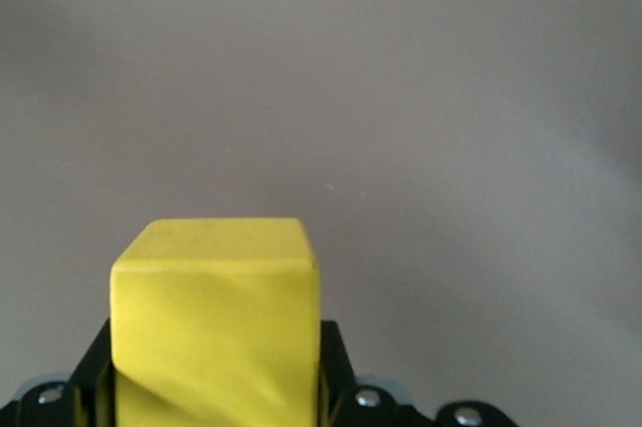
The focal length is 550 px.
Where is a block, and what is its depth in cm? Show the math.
Location: (216, 298)
Edges: (112, 339), (319, 336)
Size in the image = √((319 − 112)² + (339 − 336)²) = 207 px
Real size ≈ 5.0 cm
Depth = focal length × real size / size in the image = 550 × 5.0 / 207 = 13.3 cm
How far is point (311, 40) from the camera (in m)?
0.42
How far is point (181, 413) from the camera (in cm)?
13.2
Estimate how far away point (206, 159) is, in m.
0.45
